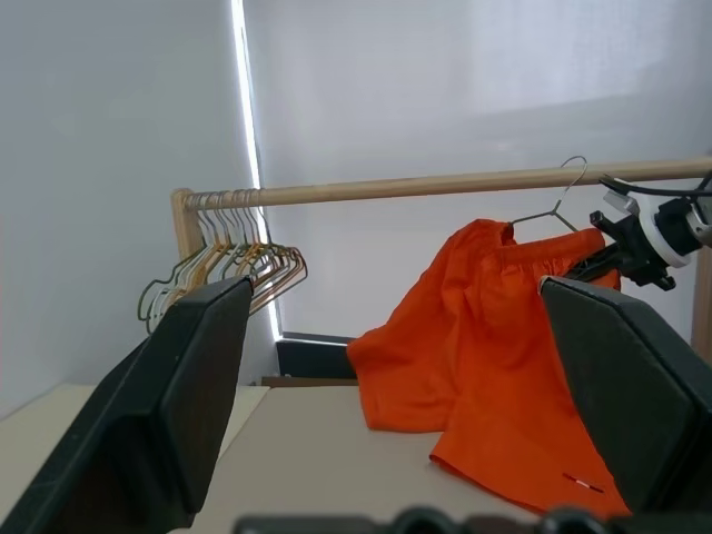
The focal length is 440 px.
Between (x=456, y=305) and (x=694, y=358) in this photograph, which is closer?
(x=694, y=358)

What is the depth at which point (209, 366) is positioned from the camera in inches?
2.98

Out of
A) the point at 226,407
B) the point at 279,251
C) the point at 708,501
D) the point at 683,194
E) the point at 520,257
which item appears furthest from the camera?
the point at 279,251

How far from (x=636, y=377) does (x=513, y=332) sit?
527 millimetres

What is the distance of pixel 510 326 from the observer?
0.569 metres

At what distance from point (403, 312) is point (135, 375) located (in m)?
0.614

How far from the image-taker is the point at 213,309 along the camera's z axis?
8.0 centimetres

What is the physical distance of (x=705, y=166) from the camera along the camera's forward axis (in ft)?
1.647

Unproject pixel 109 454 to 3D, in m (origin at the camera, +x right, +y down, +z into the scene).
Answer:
(-0.034, 0.026, 0.060)

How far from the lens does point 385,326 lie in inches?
26.90

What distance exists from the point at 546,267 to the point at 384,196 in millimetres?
267

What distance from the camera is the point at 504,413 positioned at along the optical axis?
53.4 cm

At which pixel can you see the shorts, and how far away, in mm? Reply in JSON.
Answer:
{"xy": [480, 318], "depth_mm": 601}

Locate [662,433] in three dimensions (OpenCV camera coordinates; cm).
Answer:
(4.7, 2.6, 6.6)

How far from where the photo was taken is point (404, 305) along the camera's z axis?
2.199 feet

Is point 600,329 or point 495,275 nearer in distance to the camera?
point 600,329

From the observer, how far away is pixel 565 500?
0.420 m

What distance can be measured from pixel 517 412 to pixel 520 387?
0.034 meters
